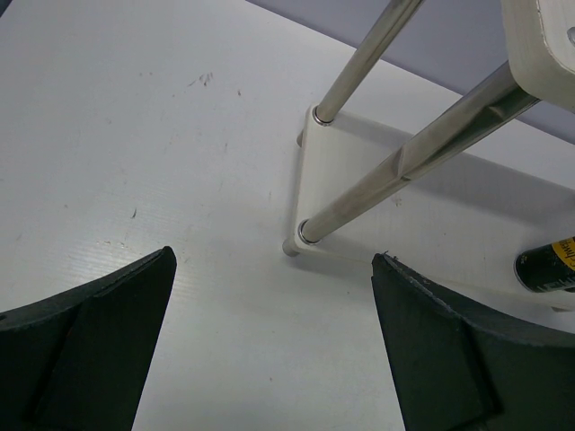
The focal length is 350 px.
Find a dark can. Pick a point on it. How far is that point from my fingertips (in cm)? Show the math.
Where the fingertips would meet: pixel (272, 259), depth ≈ 14.9 cm
Dark can: pixel (544, 268), depth ≈ 43.3 cm
Forward = object depth − fingertip depth = 43.3 − 14.9 = 28.4 cm
Right of the fingertips ≈ 32.7 cm
Down from the fingertips ≈ 4.6 cm
Straight-line distance = √(forward² + right² + down²) = √(28.4² + 32.7² + 4.6²) = 43.6 cm
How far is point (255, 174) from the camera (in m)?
0.46
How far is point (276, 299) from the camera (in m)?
0.42
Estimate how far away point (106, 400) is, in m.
0.10
